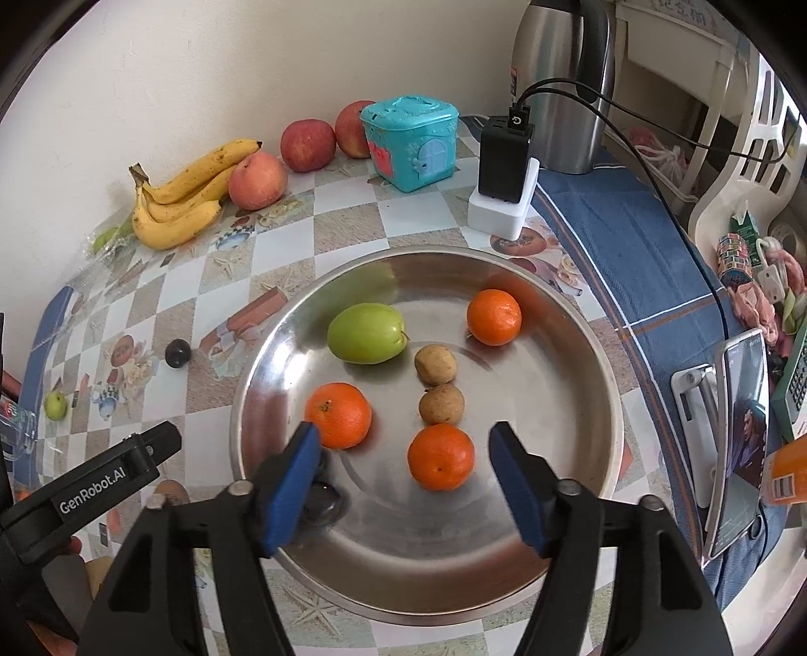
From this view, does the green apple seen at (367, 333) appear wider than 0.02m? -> Yes.
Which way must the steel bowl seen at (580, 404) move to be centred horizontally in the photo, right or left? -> Left.
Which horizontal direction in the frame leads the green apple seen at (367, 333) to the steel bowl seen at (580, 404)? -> Right.
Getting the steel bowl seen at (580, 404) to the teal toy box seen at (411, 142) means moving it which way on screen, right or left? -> Left.
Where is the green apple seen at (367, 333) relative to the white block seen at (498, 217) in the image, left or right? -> Left.
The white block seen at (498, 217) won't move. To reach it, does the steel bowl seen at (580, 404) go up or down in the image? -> Up.
